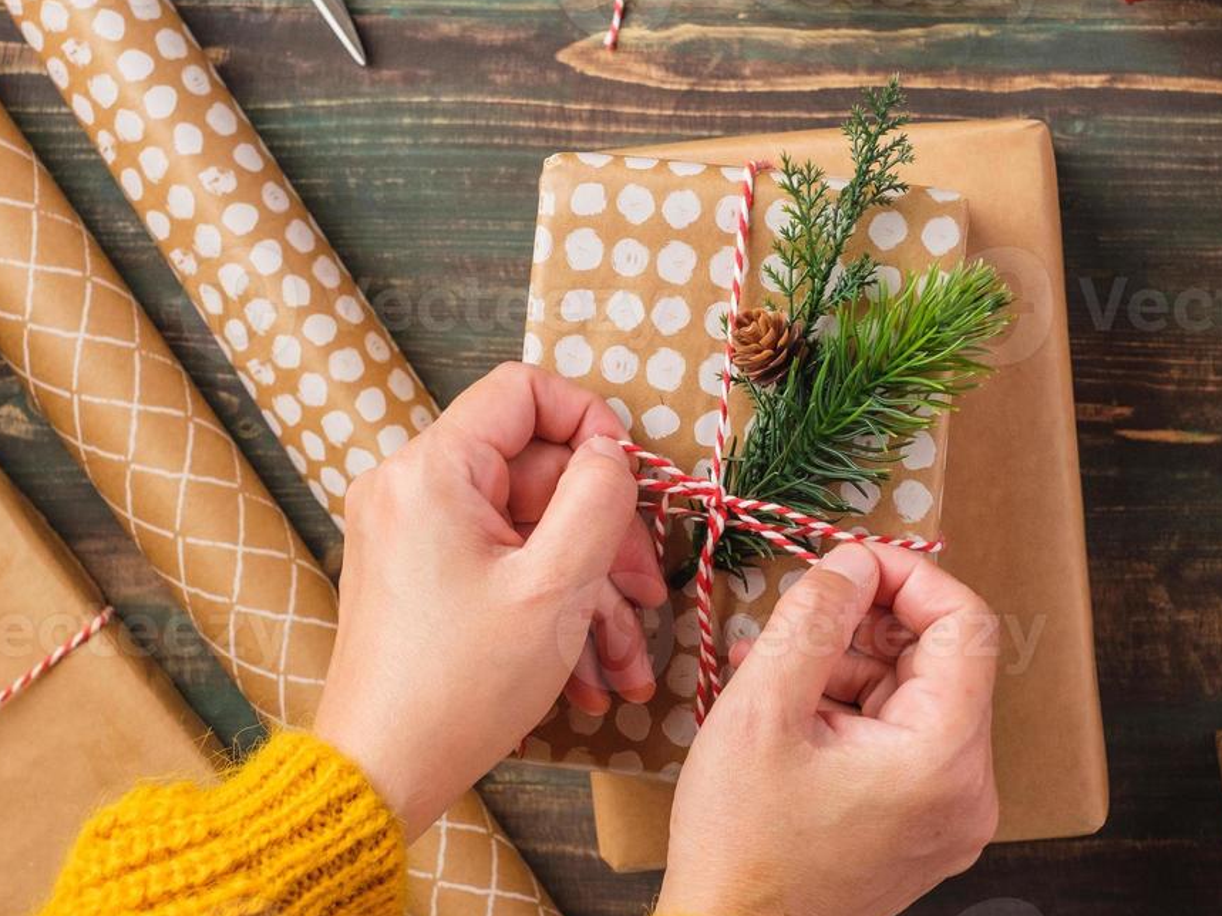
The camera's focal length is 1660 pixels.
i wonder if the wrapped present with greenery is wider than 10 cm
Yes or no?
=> Yes.
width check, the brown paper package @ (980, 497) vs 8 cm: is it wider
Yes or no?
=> Yes.
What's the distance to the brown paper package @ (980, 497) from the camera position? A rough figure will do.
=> 53 cm.
